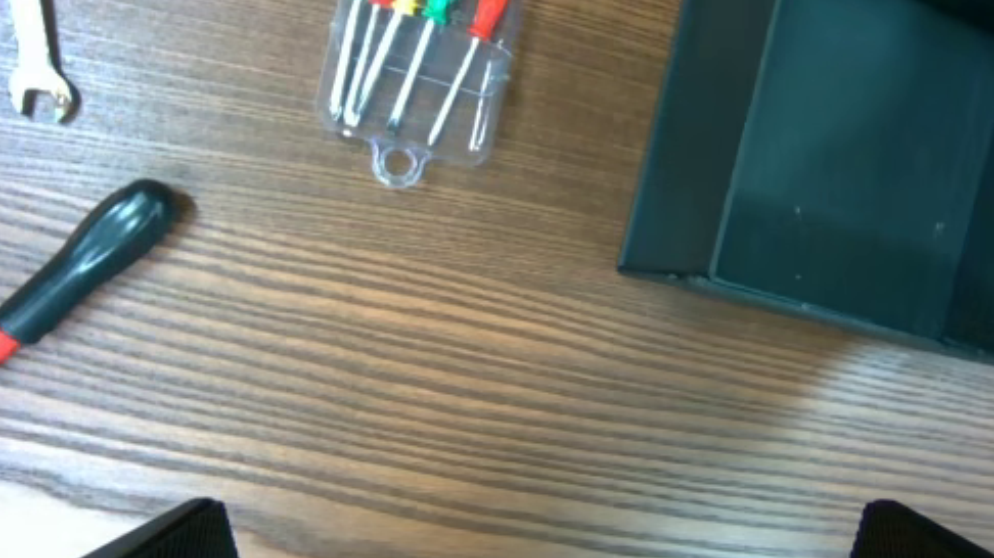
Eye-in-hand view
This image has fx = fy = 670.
Query: Along the approach vector, what's the offset from the TCP to the container seen at (x=905, y=107)? Give it in centimetres. Format: JSON
Result: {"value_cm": 28.6}
Query: How far in front of the tool tip does the screwdriver seen at (x=123, y=229) sit along the tool axis, ignoring sideways offset? Give it in centimetres. Format: JSON
Result: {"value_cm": 15.7}
Query: Along the approach vector, what's the offset from the TCP to the small silver wrench seen at (x=37, y=78)? Give it in centimetres. Format: JSON
Result: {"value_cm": 18.3}
Query: which direction should the robot hand go, and how much, to face the small silver wrench seen at (x=37, y=78) straight on
Give it in centimetres. Format: JSON Count right and down as positive.
Result: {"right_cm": -18.9, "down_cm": -3.8}
Query: How far should you strafe to line up with the screwdriver seen at (x=123, y=229)? Give it in centimetres. Format: JSON Use signs: + is right.
Result: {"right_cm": -15.6}
Query: What left/right and up/down correction puts the container seen at (x=905, y=107) dead ahead of the jaws? Give it in centimetres. Format: JSON Use signs: + is right and down.
Result: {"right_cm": 18.8, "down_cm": -0.9}
